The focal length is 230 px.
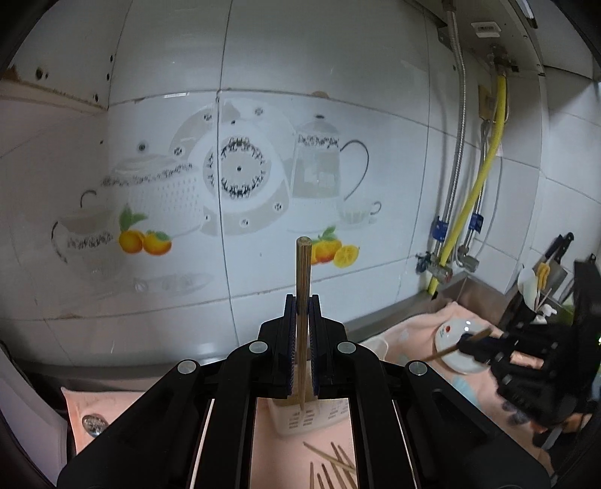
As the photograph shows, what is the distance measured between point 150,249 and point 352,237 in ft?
0.897

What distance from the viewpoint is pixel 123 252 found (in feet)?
0.680

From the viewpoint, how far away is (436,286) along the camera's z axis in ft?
1.615

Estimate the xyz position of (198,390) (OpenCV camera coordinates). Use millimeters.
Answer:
(-35, 49, 60)

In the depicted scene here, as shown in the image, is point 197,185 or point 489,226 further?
point 489,226

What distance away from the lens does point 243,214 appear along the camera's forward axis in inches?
10.08

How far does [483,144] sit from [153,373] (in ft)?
2.509

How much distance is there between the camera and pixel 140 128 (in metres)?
0.169

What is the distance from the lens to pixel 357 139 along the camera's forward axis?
0.909 feet

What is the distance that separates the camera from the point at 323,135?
0.842ft

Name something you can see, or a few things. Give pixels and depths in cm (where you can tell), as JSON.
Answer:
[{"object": "white slotted utensil holder", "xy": [312, 418], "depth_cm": 26.3}, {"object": "wooden chopstick", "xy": [302, 271], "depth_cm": 10.8}, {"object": "pink cloth", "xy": [271, 451]}]

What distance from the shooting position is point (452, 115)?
333 mm

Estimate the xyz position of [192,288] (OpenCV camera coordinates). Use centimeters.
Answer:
(-13.7, 5.6, 26.3)

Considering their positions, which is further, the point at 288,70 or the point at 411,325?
the point at 411,325

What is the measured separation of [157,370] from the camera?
268 mm

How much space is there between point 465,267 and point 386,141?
1.229 feet

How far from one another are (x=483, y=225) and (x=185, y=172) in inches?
27.61
